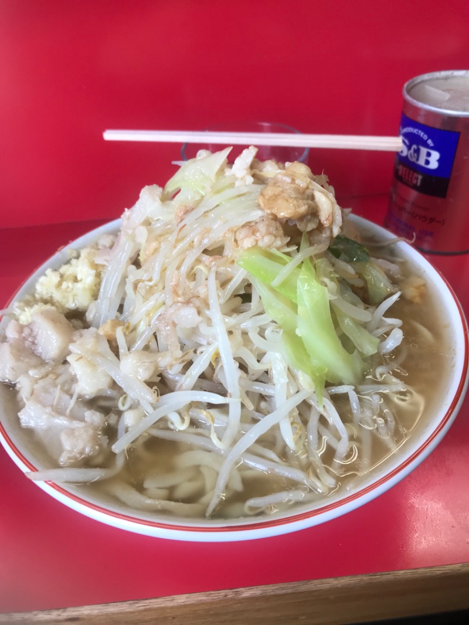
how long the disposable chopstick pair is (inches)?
~7.2 inches
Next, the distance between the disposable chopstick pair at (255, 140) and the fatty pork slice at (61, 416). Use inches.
~7.9 inches
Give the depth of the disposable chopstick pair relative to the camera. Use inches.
~15.7 inches
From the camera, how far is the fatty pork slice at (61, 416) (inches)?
~13.7 inches
